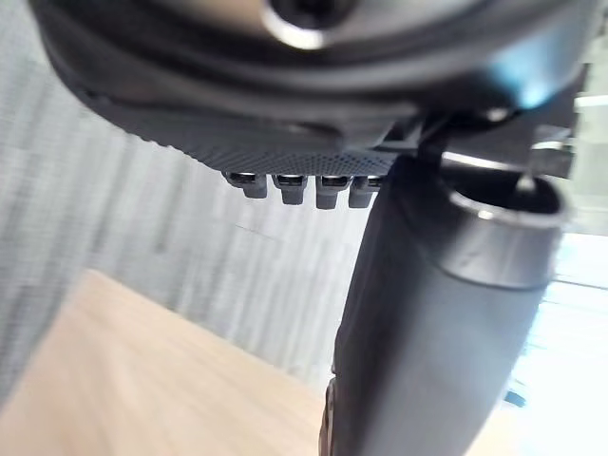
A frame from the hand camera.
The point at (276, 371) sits 253 mm from the camera.
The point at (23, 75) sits 450 mm from the camera.
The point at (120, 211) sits 594 mm from the camera.
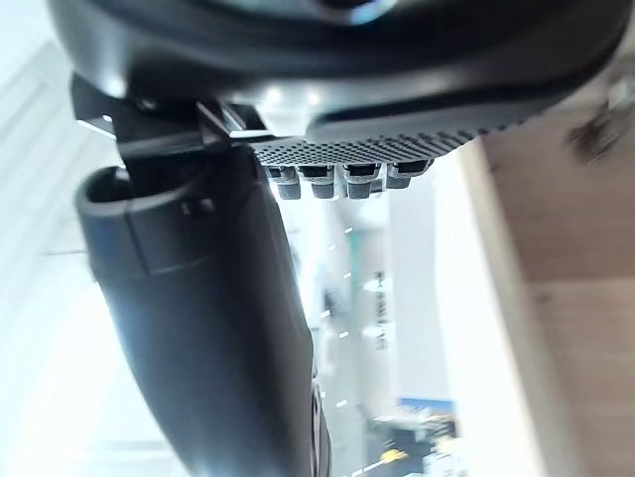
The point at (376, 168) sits 106 mm from the camera.
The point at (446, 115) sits 53 mm from the camera.
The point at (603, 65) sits 45 mm from the camera.
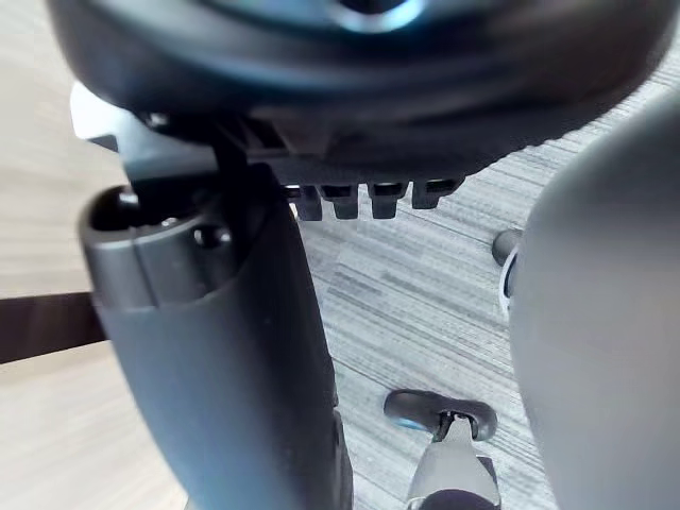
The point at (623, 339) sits 134 mm from the camera.
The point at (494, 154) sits 66 mm from the camera.
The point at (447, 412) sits 557 mm from the camera.
